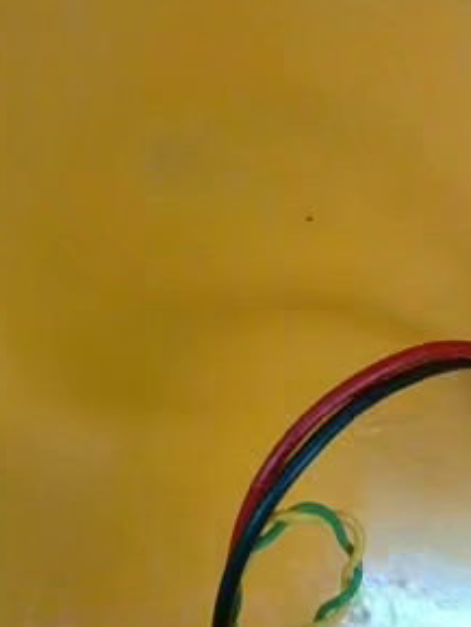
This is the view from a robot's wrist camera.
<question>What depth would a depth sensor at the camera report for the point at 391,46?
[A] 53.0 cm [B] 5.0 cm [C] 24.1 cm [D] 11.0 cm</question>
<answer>[D]</answer>
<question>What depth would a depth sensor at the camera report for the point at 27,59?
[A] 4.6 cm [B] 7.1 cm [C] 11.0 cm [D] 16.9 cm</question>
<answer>[C]</answer>
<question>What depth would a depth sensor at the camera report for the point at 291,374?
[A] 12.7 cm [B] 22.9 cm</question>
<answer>[A]</answer>
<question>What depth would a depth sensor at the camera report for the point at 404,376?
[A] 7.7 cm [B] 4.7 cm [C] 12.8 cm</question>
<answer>[C]</answer>
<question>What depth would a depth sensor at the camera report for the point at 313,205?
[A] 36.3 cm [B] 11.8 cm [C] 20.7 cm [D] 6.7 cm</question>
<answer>[B]</answer>
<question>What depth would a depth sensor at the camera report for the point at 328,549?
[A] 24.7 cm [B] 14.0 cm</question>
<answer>[B]</answer>
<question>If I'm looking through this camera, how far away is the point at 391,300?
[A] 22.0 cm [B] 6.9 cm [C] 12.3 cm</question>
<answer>[C]</answer>
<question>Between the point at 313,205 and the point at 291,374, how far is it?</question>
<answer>2.6 cm</answer>
